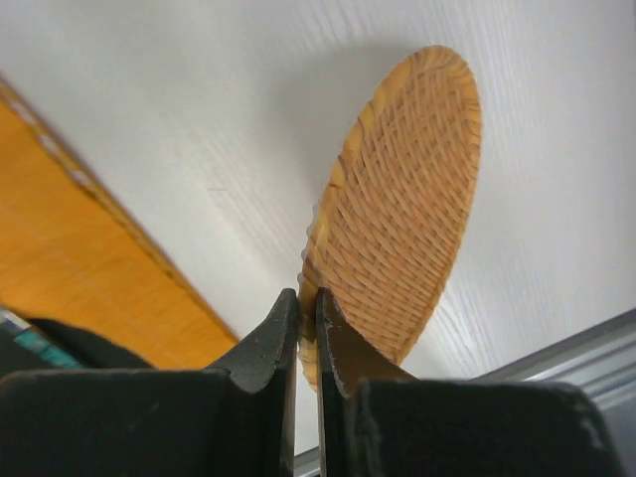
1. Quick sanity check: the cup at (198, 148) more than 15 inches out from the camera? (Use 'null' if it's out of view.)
null
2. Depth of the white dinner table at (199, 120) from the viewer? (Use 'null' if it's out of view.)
8.8 inches
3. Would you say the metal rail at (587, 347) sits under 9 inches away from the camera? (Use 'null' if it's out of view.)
no
